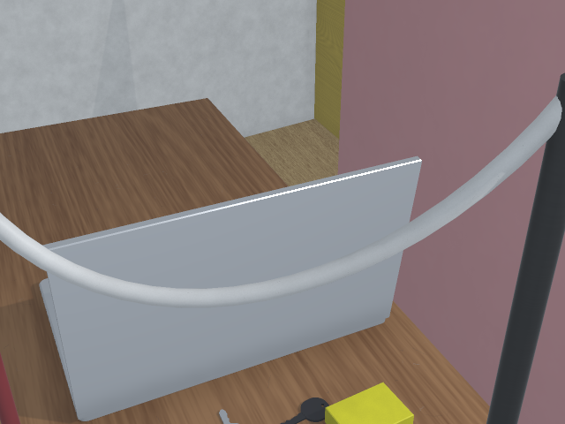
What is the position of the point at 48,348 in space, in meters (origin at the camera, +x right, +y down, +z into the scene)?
(-0.252, 0.147, 0.770)

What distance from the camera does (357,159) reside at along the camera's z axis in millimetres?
1492

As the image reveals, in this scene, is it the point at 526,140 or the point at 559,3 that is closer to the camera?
the point at 526,140

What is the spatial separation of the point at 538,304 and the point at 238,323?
347 millimetres

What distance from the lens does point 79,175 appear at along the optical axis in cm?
109.9

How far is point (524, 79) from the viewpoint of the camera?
3.209 feet

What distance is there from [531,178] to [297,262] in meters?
0.485

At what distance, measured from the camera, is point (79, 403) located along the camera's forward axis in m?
0.661

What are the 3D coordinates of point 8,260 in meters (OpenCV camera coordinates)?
(-0.350, 0.061, 0.909)

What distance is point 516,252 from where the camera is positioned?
1.075 meters

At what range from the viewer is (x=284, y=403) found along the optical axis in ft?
2.303

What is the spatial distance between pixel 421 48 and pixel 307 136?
2.077m

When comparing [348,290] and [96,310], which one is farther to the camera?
[348,290]

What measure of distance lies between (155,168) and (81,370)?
0.525 m

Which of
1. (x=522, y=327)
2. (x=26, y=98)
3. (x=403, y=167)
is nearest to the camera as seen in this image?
(x=522, y=327)

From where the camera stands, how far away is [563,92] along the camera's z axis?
344 mm

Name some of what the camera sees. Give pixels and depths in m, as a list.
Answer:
- laptop (219, 253): 0.624 m

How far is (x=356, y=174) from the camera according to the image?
2.105 feet
